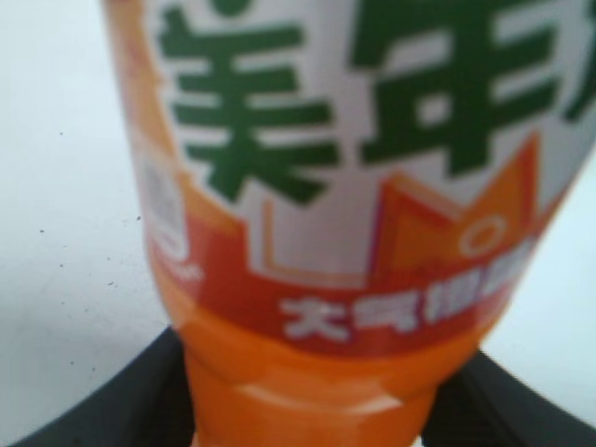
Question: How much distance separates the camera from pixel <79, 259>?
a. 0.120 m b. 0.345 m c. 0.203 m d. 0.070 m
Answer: c.

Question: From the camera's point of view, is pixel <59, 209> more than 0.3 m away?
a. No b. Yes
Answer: a.

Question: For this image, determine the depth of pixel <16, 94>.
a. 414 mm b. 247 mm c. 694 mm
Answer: b.

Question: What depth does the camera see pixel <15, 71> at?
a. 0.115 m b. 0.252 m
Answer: b.

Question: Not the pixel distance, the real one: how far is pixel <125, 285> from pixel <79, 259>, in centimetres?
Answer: 2.6 cm

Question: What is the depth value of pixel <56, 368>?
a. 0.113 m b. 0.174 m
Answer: b.

